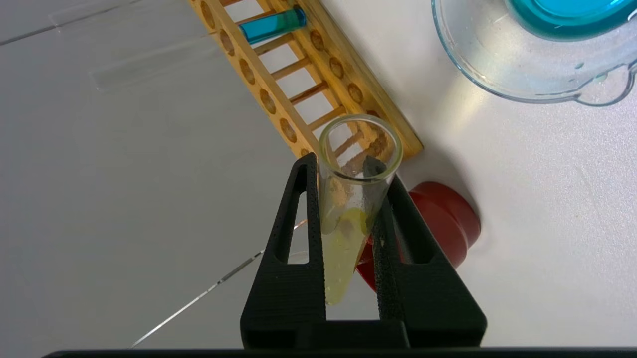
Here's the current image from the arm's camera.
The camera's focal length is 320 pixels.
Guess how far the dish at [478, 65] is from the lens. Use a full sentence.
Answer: From the lens, the dish at [478, 65] is about 0.159m away.
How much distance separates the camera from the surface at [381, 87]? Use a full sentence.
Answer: The depth of the surface at [381, 87] is 0.272m.
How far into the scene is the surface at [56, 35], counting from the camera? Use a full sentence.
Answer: Along the camera's viewing axis, the surface at [56, 35] is 0.409m out.
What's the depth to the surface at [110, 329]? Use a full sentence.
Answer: The surface at [110, 329] lies at roughly 0.358m from the camera.
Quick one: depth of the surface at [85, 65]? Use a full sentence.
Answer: The distance between the camera and the surface at [85, 65] comes out to 0.412m.
